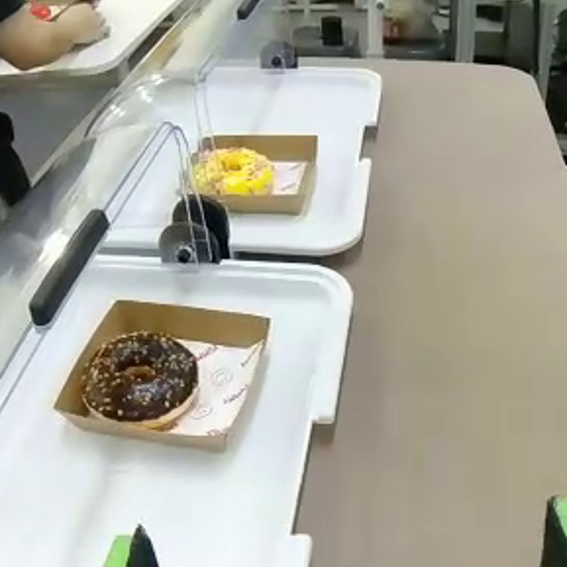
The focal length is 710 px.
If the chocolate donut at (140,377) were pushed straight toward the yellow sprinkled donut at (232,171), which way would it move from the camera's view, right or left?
right
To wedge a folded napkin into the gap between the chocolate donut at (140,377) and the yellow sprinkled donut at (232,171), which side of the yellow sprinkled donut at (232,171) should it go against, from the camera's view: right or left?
left
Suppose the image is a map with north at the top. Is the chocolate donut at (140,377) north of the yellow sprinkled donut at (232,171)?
no
